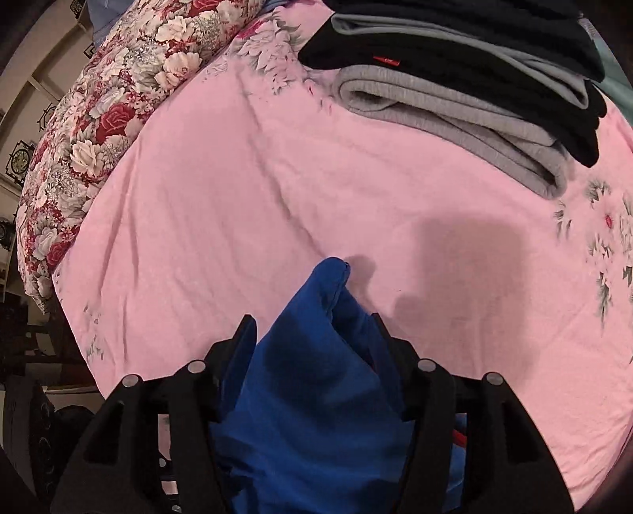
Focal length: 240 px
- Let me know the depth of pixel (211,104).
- 27.0 centimetres
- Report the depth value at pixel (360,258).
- 17.7 centimetres
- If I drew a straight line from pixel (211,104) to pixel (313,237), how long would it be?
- 25.9 centimetres
